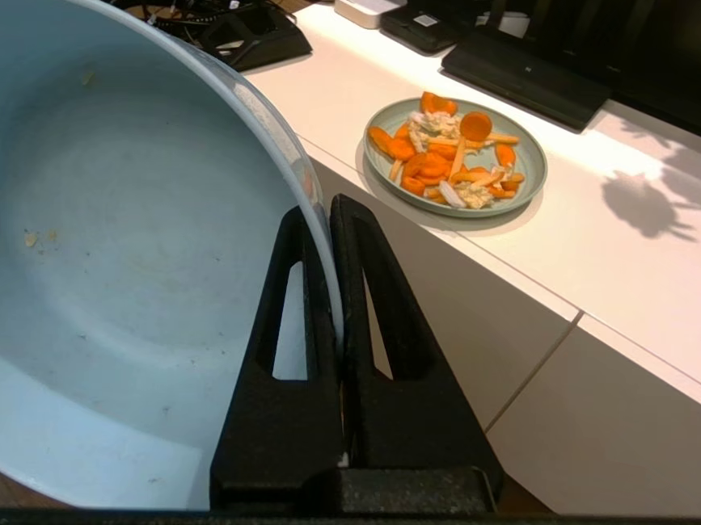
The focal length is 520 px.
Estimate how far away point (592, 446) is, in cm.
51.8
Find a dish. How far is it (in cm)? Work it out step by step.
Pixel: (475, 182)
Edge pixels: (364, 135), (544, 180)
Size in the image = √((544 - 364)² + (180 - 135)²) = 186 px
Actual size ≈ 19.6 cm
Distance = focal length × actual size / size in the image = 520 × 19.6 / 186 = 54.8 cm
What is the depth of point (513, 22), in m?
0.736
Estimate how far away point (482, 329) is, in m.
0.539
